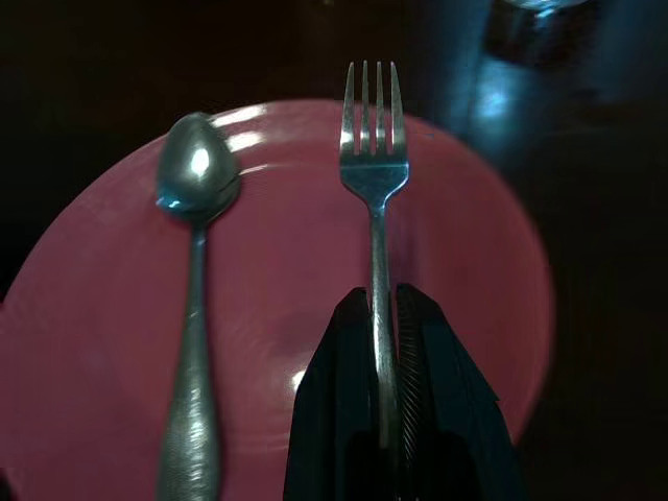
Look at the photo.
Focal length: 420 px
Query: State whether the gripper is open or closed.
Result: The gripper is nearly closed, with its jaws on either side of the fork's handle.
Query: Of pixel x=25, y=266 and the fork @ x=370, y=157, which sits deeper in the scene?
Result: Pixel x=25, y=266.
Query: I'd like the distance from the camera to pixel x=17, y=410.
Result: 14.0 centimeters.
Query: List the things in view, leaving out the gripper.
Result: fork, spoon, pink plate, dark table, blurry shiny object at the top edge
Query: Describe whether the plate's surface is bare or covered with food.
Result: The visible part of the plate has no food on it.
